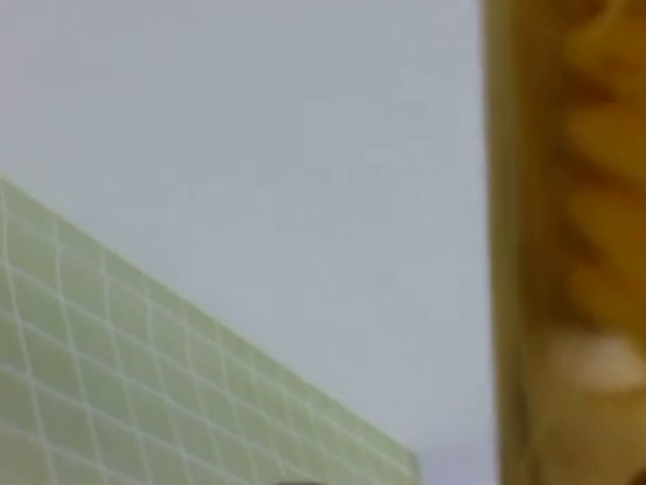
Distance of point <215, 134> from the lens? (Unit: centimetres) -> roughly 73cm
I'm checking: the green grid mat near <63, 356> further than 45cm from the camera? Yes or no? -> yes
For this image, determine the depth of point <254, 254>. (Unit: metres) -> roughly 0.84m
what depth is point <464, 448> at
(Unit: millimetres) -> roughly 1169mm
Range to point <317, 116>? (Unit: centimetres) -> roughly 74cm
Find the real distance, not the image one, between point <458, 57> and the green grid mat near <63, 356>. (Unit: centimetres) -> roughly 30cm
